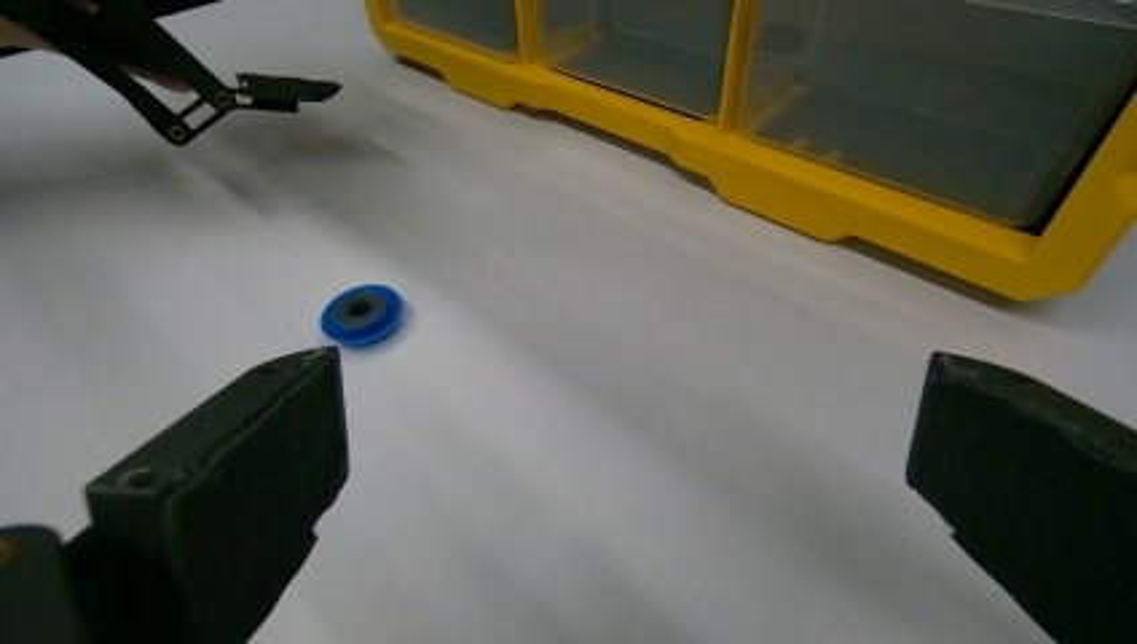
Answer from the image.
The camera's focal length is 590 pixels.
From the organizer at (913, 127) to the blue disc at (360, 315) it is 20.9 cm.
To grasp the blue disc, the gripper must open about 2.8 cm.
